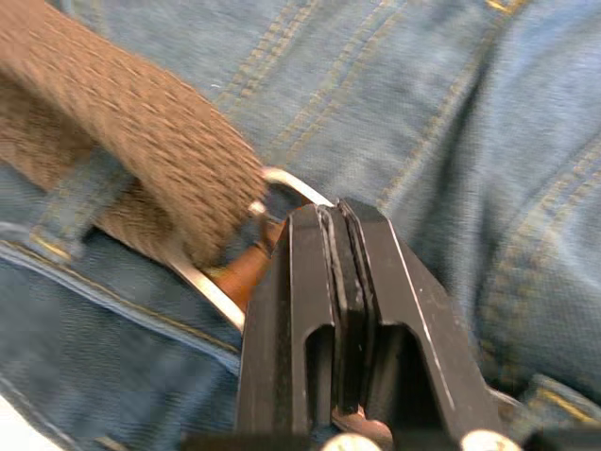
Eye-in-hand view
The spot at pixel (390, 104) and the hard buckle at (248, 268): which one is nearer to the camera? The hard buckle at (248, 268).
Depth check: which is nearer the camera, the spot at pixel (218, 372) or the spot at pixel (342, 99)? The spot at pixel (218, 372).
Guess how far the spot at pixel (323, 182) is from the lens. Approx. 0.119 m.
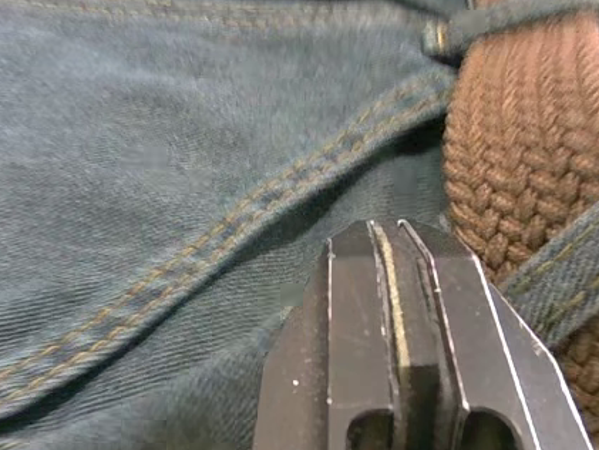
The belt at (534, 154) and the spot at pixel (446, 356): which one is nearer to the camera? The spot at pixel (446, 356).
Depth check: which is nearer the camera, the spot at pixel (532, 173) or the spot at pixel (421, 311)? The spot at pixel (421, 311).
Guess how far the spot at pixel (232, 405) is from the lens. Approx. 0.084 m.
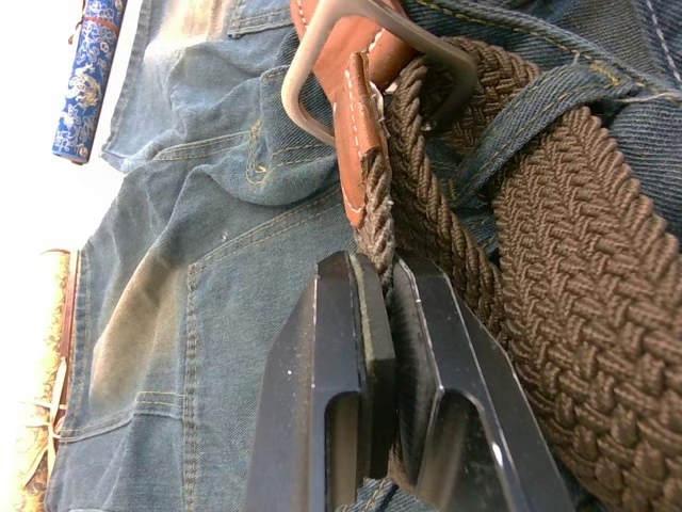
The spot at pixel (614, 179) and the spot at pixel (210, 355): which one is nearer to the camera? The spot at pixel (614, 179).
Depth check: which is nearer the camera, the spot at pixel (174, 324) or the spot at pixel (417, 261)? The spot at pixel (417, 261).
Guess how far the spot at pixel (450, 245) is from the lens. Approx. 0.094 m.
